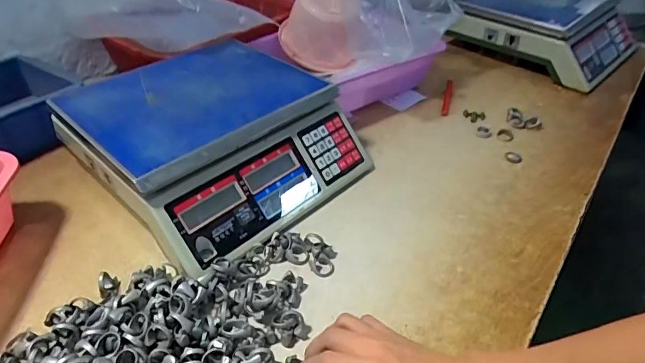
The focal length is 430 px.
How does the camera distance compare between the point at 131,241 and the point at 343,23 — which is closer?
the point at 131,241

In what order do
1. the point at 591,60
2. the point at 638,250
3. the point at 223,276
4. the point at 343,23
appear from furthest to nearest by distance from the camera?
the point at 638,250
the point at 591,60
the point at 343,23
the point at 223,276

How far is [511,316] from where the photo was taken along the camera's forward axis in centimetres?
41.5

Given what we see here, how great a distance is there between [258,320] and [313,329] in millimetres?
53

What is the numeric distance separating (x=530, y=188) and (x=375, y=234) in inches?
9.27

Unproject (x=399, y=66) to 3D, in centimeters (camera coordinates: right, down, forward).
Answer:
(12.0, -17.8, 66.9)

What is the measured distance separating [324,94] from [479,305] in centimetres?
30.5

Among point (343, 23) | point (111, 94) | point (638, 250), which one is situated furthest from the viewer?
point (638, 250)

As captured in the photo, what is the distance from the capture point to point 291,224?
1.622ft

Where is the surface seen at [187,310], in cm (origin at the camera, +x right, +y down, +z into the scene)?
(-11.9, 11.4, 38.1)

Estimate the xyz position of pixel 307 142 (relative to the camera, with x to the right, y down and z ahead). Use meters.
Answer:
(-0.019, -0.049, 0.539)

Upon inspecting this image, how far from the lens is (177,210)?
432 mm

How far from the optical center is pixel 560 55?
0.75 m

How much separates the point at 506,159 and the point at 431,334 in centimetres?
32.3

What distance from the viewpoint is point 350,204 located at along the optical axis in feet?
1.74

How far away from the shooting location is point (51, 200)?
1.755 feet

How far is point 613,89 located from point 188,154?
74.2 centimetres

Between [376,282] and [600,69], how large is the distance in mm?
674

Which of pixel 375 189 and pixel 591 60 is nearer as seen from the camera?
pixel 375 189

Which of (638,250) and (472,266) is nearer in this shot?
(472,266)

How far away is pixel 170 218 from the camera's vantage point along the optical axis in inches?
16.78

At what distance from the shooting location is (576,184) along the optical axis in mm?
570

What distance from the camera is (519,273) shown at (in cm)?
45.8
